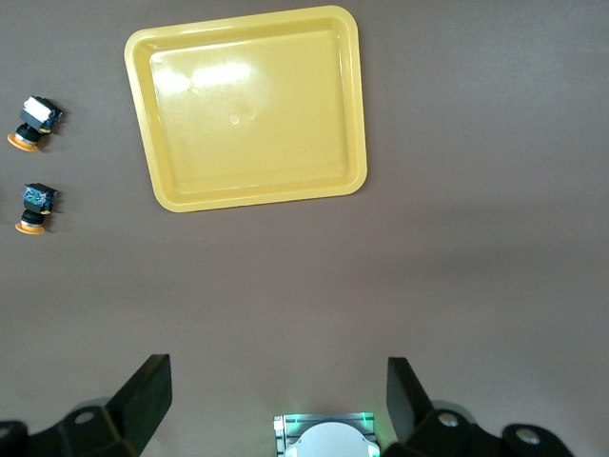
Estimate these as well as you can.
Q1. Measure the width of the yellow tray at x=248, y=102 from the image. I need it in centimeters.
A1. 33.4

